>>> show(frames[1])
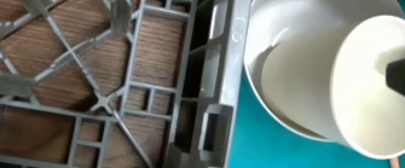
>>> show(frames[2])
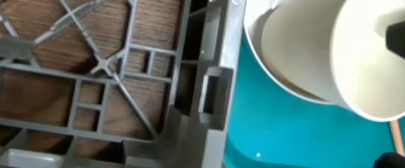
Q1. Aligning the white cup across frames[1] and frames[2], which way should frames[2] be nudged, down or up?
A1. Down.

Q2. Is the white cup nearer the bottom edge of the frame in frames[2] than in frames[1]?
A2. No.

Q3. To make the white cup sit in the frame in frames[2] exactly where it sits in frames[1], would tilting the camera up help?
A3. Yes.

